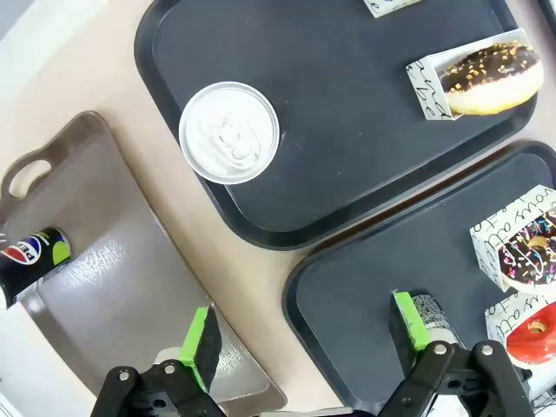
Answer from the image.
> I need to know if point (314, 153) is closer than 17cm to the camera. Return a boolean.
False
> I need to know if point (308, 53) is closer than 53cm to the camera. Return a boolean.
True
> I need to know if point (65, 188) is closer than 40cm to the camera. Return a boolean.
True
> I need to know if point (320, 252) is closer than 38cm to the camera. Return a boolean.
True
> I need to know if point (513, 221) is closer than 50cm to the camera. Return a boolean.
True
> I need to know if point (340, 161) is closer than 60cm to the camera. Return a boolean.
True
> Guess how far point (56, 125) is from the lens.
25.9cm.
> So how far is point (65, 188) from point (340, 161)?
28.6cm.
